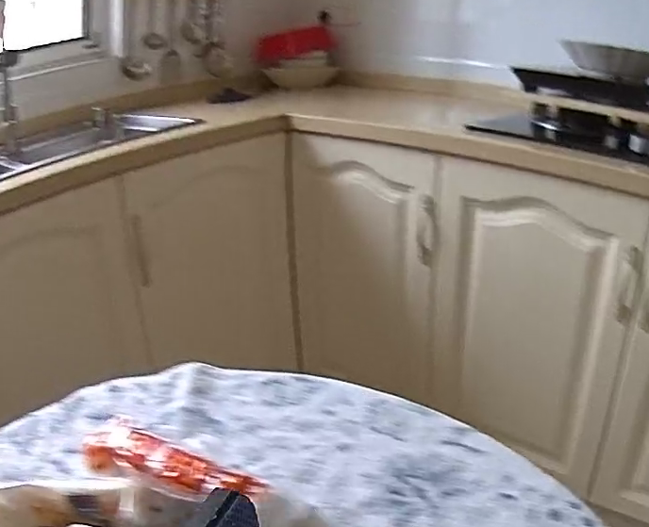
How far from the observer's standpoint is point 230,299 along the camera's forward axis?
1.325m

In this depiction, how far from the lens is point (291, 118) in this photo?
51.25 inches

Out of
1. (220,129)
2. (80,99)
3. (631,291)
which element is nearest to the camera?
(631,291)

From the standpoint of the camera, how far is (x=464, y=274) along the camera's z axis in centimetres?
115.9

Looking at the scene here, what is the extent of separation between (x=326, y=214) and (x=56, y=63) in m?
0.863

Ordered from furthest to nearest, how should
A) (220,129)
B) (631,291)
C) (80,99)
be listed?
(80,99)
(220,129)
(631,291)

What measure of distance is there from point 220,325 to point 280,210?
28.8 cm

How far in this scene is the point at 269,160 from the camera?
1313 millimetres

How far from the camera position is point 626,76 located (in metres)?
0.973

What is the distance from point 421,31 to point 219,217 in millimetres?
837

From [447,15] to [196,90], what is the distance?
74.0cm

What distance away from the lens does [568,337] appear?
1048 millimetres

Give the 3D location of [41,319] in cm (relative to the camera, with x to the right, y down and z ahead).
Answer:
(-51.4, 7.8, 98.8)

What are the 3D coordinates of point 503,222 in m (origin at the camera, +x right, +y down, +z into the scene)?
(0.323, -0.078, 1.065)

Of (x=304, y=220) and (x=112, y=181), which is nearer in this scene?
(x=112, y=181)

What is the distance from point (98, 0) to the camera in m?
1.514

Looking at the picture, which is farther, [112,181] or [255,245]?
[255,245]

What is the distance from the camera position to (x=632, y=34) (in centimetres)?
124.3

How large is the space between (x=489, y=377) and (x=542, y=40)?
0.877 metres

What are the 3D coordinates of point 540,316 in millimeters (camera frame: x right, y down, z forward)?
(402, 97, 1073)

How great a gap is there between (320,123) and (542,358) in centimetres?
67.0

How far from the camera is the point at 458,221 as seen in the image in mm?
1130

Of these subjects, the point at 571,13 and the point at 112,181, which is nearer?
the point at 112,181
